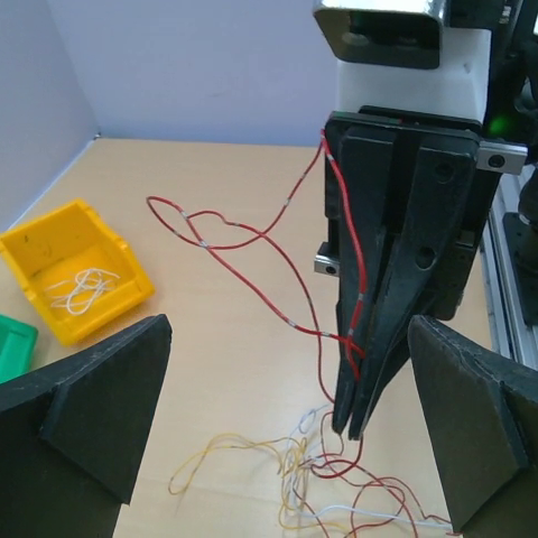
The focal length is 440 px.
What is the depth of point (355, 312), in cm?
18.0
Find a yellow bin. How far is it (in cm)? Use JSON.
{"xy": [67, 241], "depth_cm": 60.4}
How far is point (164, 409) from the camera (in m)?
0.459
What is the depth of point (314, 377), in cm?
47.7
